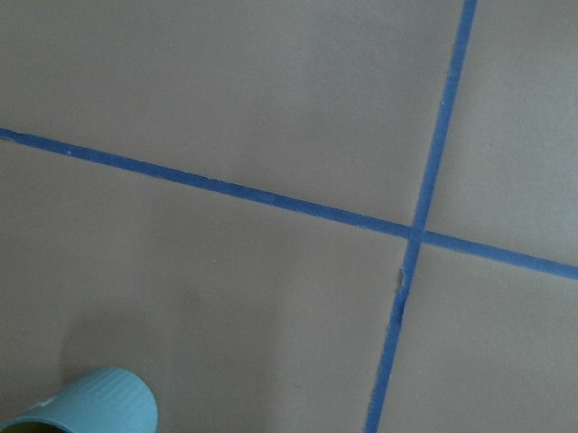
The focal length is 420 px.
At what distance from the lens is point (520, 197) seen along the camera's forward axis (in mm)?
329

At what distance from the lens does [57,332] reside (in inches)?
13.37

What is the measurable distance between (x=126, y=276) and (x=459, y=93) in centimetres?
30.5

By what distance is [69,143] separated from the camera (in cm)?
34.4

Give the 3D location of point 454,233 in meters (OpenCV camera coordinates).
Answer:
(0.130, 0.014, 0.330)

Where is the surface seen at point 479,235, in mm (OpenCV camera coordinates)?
(149, 16, 329)

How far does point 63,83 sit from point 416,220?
1.019ft

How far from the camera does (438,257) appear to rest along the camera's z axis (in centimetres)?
33.0

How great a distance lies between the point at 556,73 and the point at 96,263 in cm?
40.0

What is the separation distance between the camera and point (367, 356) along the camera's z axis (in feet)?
1.081

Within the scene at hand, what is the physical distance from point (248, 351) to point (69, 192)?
0.196 metres

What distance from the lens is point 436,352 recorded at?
0.328m

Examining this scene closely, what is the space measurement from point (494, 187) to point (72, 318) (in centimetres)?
35.5

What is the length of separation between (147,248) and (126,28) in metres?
0.183

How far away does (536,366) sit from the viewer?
0.325 metres

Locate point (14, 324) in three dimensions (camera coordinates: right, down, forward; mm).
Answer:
(-226, 90, 341)

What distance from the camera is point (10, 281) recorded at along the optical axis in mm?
342

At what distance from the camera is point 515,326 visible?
1.070ft
